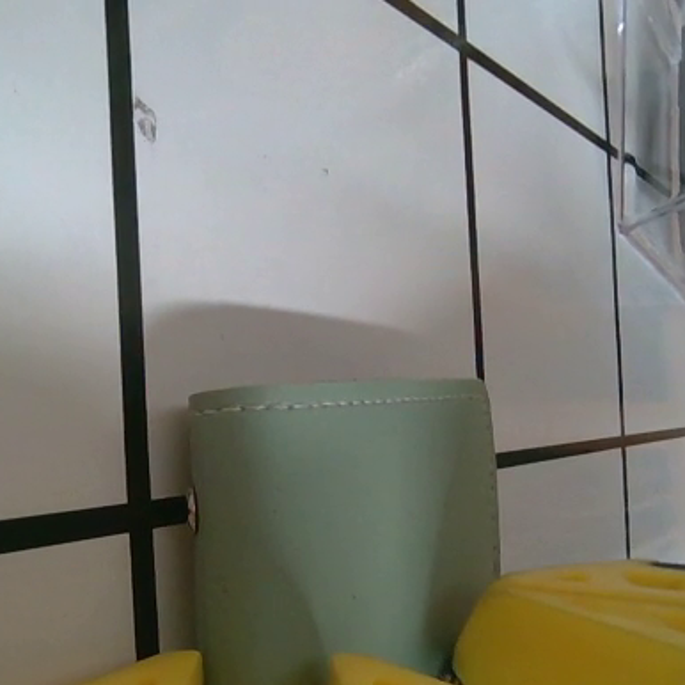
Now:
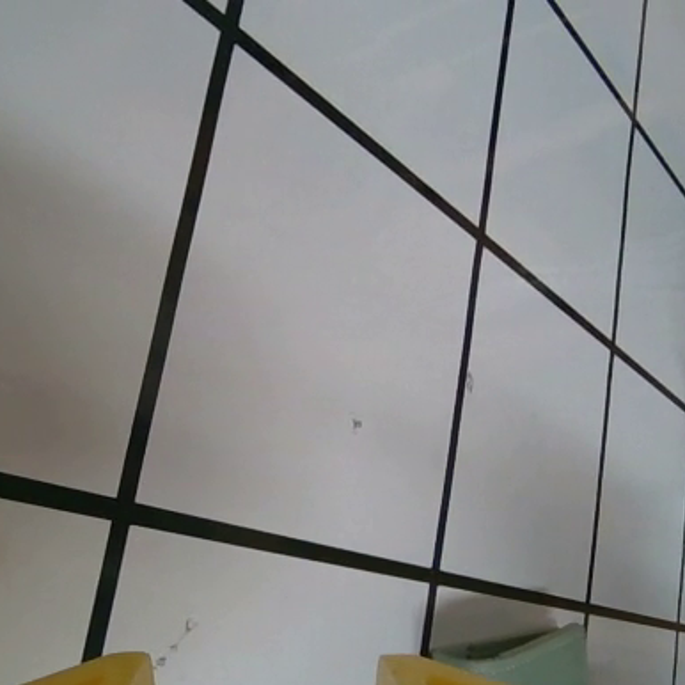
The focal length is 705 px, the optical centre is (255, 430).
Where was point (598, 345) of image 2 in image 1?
[439, 42]
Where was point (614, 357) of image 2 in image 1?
[470, 63]
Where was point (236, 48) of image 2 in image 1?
out of view
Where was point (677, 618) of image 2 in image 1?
[620, 428]
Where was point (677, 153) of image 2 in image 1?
out of view
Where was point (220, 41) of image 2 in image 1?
out of view
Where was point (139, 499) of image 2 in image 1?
out of view
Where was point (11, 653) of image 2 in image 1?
out of view
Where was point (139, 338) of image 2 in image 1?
out of view
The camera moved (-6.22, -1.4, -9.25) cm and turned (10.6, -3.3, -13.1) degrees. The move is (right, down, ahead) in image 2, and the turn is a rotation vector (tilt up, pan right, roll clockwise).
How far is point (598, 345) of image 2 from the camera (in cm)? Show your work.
In image 1: (439, 42)
Lens distortion: small
Corrected for the turn = (439, 42) rotated by (-10.6, 3.3, 13.1) degrees = (533, 243)
Disparity in y = 243 - 345 = -102 px
Pixels from centre = 243 - 430 = -187 px
Depth = (focal length · move down - pixels from centre · move ahead) / disparity = (705 · (-1.4) - (-187) · (-9.25)) / (-102) = (-987 - 1729.75) / (-102) = -2716.75 / (-102) = 26.6 cm
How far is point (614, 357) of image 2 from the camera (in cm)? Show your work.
In image 1: (470, 63)
Lens distortion: small
Corrected for the turn = (470, 63) rotated by (-10.6, 3.3, 13.1) degrees = (559, 267)
Disparity in y = 267 - 357 = -90 px
Pixels from centre = 267 - 430 = -163 px
Depth = (focal length · move down - pixels from centre · move ahead) / disparity = (705 · (-1.4) - (-163) · (-9.25)) / (-90) = (-987 - 1507.75) / (-90) = -2494.75 / (-90) = 27.7 cm
